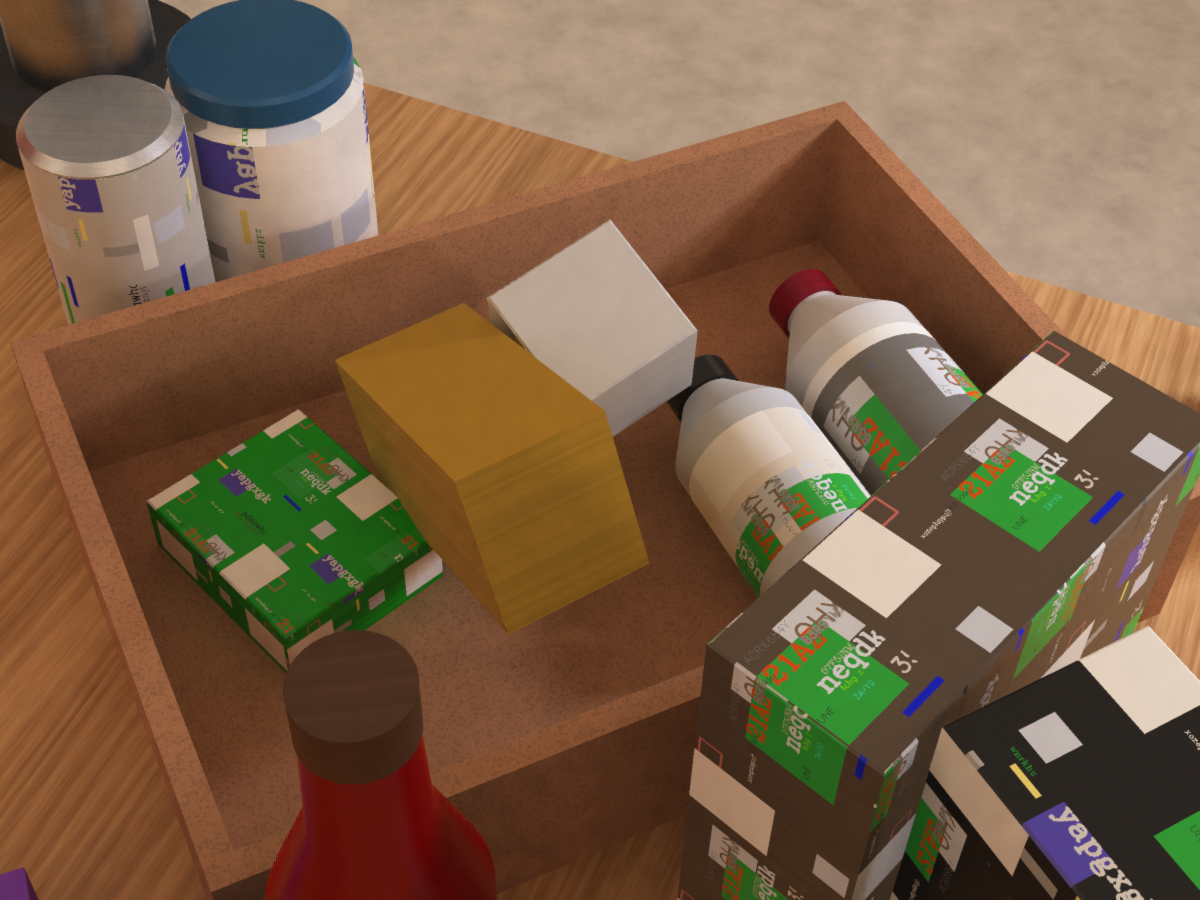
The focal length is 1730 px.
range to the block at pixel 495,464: 22.5 in
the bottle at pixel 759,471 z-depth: 26.0 in
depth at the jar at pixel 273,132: 28.6 in
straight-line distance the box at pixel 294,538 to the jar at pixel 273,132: 7.0 in
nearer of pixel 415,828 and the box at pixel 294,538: pixel 415,828
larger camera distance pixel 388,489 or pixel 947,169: pixel 947,169
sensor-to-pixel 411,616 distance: 26.7 in
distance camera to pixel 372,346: 26.7 in
